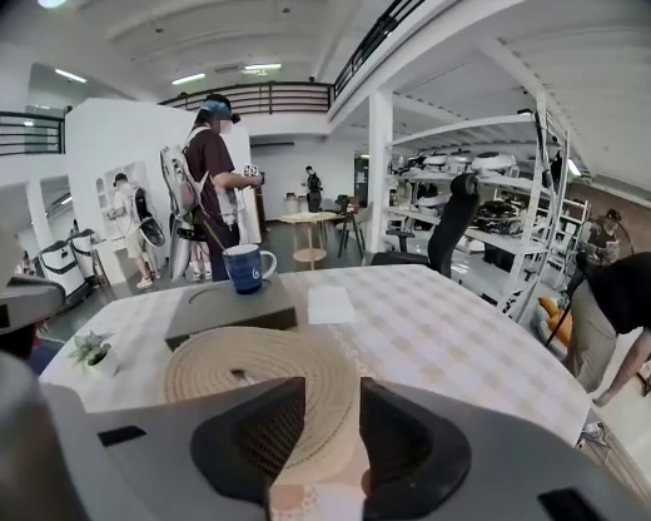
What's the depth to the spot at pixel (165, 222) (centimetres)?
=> 280 cm
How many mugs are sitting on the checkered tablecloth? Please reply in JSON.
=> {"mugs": 1}
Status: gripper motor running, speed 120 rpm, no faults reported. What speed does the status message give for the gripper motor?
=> The gripper motor's speed is given as 120 rpm.
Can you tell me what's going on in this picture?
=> A gripper reaches over a table with a checkered cloth, a round woven mat, a mug and a small potted plant, while several people stand or work in a large room with shelves behind it.
